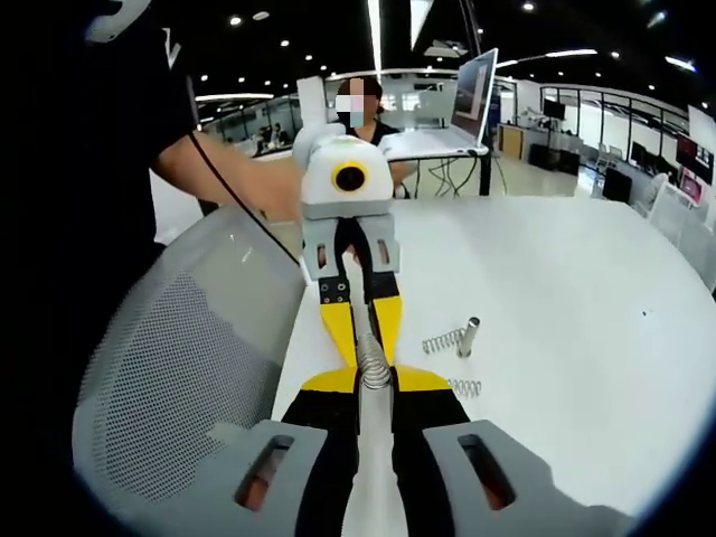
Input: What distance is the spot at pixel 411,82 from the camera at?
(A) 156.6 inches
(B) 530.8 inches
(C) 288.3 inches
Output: (A) 156.6 inches
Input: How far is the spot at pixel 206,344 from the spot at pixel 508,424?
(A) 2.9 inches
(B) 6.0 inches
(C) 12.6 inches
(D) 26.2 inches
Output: (C) 12.6 inches
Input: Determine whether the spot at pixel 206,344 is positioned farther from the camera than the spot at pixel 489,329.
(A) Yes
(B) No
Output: (B) No
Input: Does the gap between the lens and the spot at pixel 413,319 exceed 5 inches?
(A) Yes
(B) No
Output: (A) Yes
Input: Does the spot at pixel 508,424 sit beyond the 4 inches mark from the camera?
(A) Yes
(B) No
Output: (A) Yes
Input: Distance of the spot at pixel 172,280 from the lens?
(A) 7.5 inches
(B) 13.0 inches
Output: (A) 7.5 inches
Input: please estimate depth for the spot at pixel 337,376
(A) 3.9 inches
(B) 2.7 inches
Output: (A) 3.9 inches
